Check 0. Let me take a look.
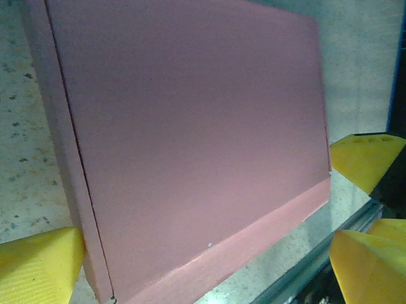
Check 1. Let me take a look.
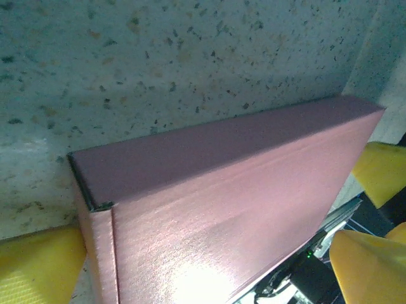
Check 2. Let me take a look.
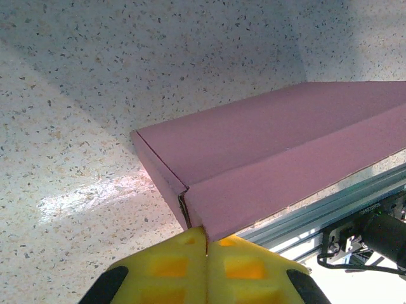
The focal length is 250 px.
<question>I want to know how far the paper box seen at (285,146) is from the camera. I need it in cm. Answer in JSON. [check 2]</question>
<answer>{"value_cm": 12.8}</answer>
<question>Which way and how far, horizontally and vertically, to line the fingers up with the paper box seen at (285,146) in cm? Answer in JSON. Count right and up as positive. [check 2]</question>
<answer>{"right_cm": 4.1, "up_cm": 1.7}</answer>
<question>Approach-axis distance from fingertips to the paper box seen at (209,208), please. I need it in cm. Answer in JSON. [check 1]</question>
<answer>{"value_cm": 0.5}</answer>
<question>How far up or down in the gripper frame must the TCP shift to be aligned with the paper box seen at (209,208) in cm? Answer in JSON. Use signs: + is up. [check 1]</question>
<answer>{"up_cm": 1.1}</answer>
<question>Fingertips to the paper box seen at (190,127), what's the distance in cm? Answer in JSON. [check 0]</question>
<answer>{"value_cm": 5.5}</answer>
